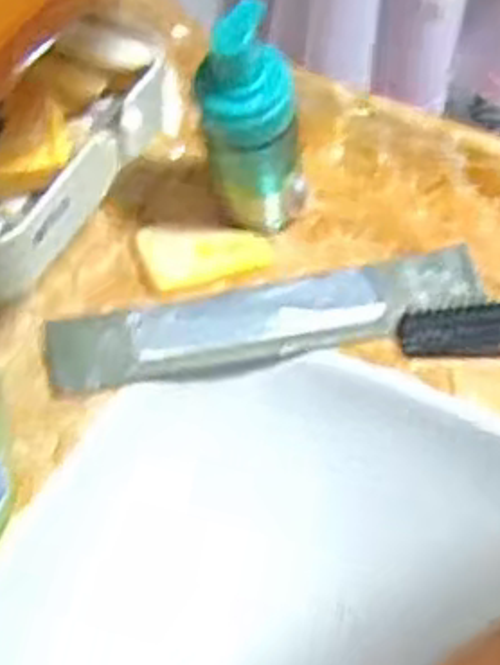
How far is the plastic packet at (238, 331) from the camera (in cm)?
58.9
